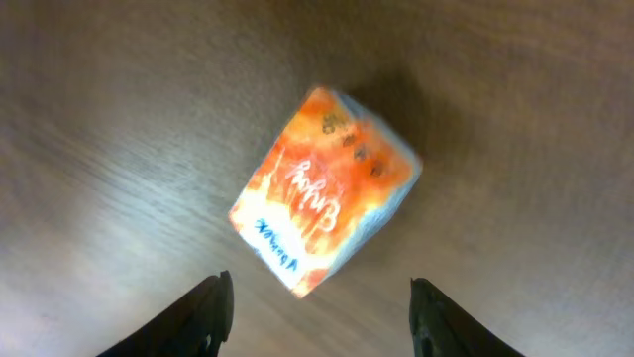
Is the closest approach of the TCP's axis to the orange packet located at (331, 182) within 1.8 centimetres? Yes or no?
No
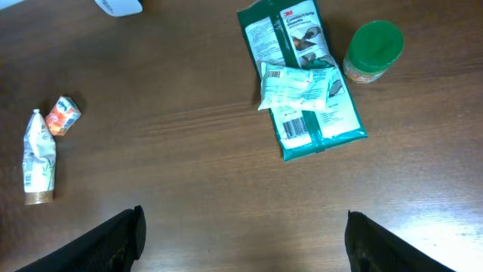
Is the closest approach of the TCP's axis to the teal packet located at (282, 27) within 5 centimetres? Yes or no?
No
